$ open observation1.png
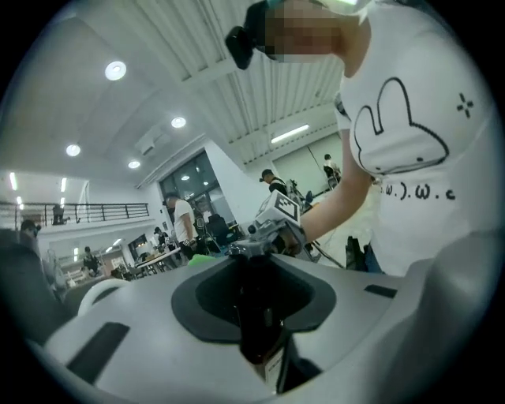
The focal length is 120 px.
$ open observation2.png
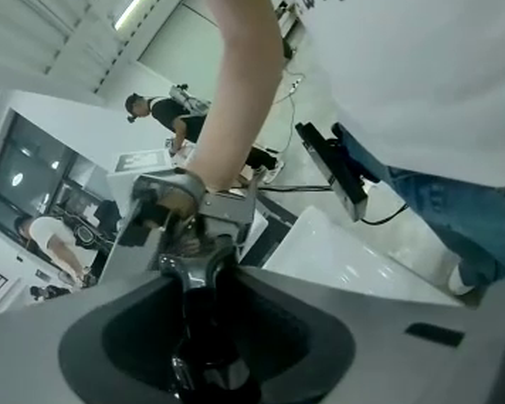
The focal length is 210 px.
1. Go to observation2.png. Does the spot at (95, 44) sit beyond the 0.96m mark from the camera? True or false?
True
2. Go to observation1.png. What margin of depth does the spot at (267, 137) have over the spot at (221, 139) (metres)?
Around 1.20m
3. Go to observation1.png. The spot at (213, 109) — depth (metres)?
Around 1.67m
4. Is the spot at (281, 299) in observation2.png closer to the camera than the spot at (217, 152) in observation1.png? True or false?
True
